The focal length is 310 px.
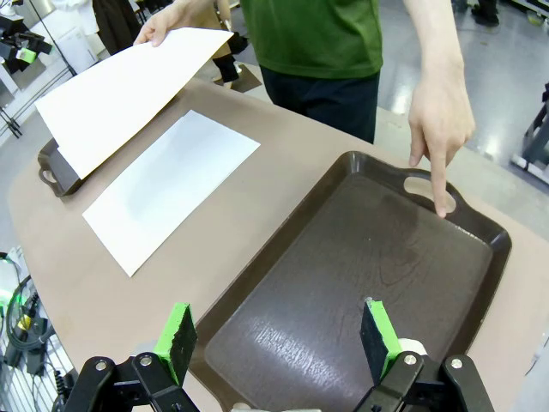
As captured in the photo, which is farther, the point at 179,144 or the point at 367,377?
the point at 179,144

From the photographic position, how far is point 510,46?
2121mm

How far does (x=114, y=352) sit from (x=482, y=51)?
323.0cm

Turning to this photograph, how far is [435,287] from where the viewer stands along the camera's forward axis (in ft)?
1.157

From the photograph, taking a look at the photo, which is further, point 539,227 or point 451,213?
point 539,227

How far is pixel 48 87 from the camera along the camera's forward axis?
123.59 inches

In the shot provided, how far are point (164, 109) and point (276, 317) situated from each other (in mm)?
543

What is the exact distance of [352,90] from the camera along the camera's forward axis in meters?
0.642

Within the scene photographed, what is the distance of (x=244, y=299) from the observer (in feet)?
1.285

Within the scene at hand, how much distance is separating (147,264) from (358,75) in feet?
1.788

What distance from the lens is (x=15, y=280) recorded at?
2.086ft

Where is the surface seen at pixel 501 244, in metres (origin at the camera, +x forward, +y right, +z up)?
(0.347, 0.310, -0.038)

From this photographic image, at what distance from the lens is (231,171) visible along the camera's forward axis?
519 millimetres

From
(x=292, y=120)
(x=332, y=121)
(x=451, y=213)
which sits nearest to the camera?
(x=451, y=213)

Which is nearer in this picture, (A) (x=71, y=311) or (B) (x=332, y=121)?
(A) (x=71, y=311)

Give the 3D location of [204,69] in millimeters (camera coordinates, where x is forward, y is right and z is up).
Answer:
(2415, -621, 1260)

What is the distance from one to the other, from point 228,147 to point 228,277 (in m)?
0.250

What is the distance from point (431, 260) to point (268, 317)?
0.225m

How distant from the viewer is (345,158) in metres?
0.455

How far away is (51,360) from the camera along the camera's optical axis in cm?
52.8

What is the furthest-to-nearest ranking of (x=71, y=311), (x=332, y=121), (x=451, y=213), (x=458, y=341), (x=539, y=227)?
(x=539, y=227), (x=332, y=121), (x=71, y=311), (x=451, y=213), (x=458, y=341)

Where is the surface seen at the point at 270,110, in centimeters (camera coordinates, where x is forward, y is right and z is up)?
(58.5, -1.2, 20.8)

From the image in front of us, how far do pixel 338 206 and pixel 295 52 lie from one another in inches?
13.96
